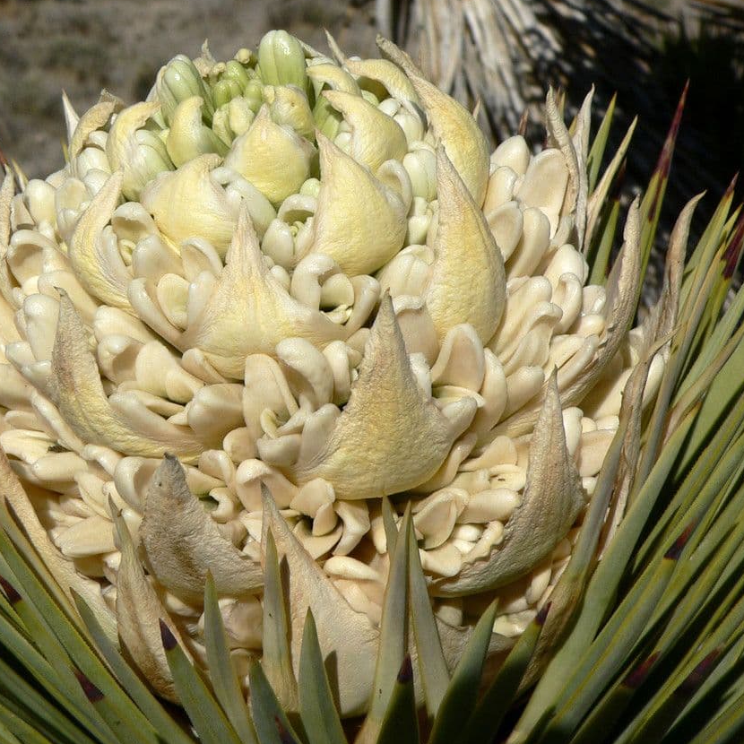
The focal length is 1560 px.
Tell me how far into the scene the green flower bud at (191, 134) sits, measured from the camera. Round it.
0.43 meters.
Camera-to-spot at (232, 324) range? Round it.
0.40 meters.
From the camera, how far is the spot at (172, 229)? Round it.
0.42 meters.
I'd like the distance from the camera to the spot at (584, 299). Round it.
0.44 meters.
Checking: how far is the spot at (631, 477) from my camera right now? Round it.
0.42 meters.
